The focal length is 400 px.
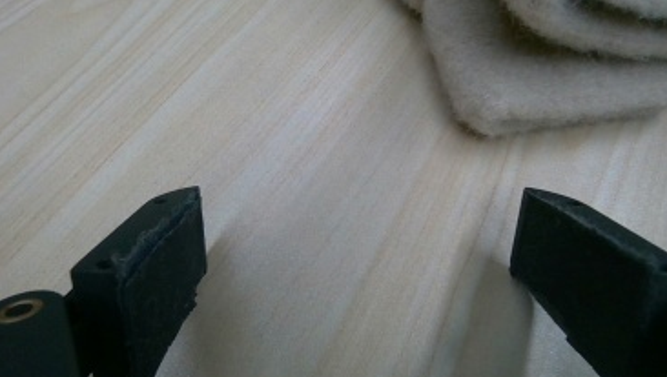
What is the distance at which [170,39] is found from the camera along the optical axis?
0.465ft

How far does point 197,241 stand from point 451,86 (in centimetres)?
9.0

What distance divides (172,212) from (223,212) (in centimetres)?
3.6

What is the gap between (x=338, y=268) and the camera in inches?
4.10

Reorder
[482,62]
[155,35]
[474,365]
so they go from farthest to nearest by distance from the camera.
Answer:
[155,35] → [482,62] → [474,365]

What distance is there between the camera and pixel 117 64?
0.443 ft

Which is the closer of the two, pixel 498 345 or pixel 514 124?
pixel 498 345

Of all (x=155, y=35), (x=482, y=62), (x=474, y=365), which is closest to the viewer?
(x=474, y=365)

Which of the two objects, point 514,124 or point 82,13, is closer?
point 514,124

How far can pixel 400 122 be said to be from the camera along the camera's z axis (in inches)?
5.00

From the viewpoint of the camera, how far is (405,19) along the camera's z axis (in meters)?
0.150

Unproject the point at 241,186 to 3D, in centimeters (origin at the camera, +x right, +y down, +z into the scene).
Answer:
(-2.7, -0.1, 11.4)

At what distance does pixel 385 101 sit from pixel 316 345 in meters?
0.079

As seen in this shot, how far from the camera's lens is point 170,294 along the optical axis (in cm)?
7.2

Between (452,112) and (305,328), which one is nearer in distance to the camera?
(305,328)

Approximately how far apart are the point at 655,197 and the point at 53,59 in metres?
0.200

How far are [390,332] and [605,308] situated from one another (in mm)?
46

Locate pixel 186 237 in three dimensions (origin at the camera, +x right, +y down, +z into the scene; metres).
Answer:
(-0.029, 0.010, 0.077)

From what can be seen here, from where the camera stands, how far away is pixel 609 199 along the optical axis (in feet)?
0.382

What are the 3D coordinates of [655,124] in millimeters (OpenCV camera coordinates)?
(104, -21, 129)

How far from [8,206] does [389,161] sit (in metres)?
0.111

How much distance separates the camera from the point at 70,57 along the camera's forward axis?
0.447 ft

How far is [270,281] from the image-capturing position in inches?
4.02
